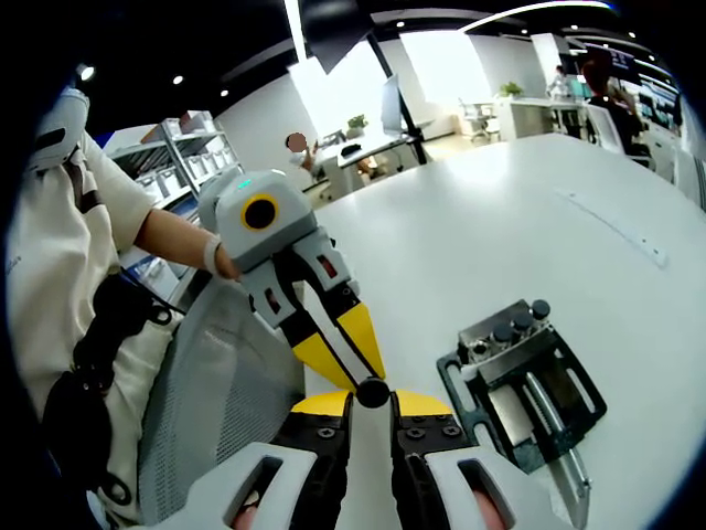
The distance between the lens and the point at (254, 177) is 14.6 centimeters.
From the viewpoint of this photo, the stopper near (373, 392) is 12.3 centimeters away.
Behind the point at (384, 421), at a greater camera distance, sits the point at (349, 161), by 53.9 centimeters.
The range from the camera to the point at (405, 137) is 71.5 centimeters.
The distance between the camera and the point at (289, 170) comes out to 370.6 centimeters.
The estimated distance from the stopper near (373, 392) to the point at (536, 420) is 14.7 centimeters.
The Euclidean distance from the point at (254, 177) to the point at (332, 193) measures 267.2 centimeters.
